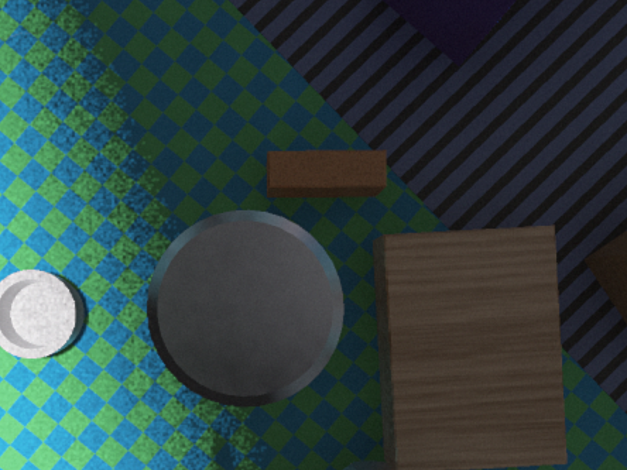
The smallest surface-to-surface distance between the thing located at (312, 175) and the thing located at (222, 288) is 2.1cm.
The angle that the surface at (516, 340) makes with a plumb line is 90 deg.
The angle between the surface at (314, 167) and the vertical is 90 deg.
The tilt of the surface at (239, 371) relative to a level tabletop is 0 deg.
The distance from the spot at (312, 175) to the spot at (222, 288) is 10.9cm.
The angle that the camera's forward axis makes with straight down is 7 deg.
